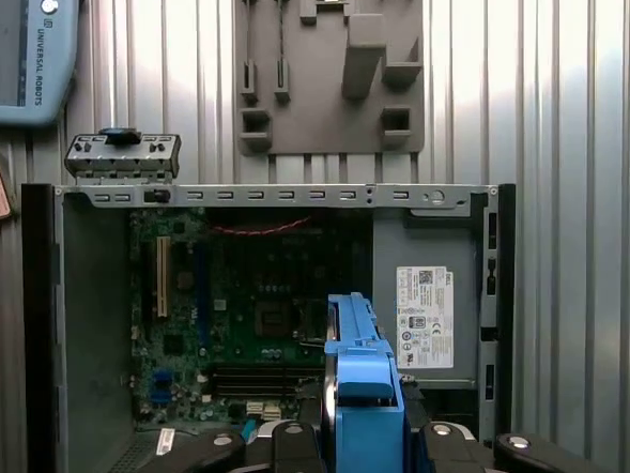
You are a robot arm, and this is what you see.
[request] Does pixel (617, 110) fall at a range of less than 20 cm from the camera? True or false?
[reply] false
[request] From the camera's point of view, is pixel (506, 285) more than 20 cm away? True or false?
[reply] true
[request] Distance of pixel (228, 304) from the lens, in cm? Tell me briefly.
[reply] From the lens, pixel (228, 304) is about 46.5 cm away.
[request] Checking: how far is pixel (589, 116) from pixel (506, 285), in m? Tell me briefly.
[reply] Straight-line distance, pixel (589, 116) to pixel (506, 285): 0.290 m.
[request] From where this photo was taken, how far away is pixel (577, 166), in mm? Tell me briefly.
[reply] Pixel (577, 166) appears at a camera distance of 466 mm.
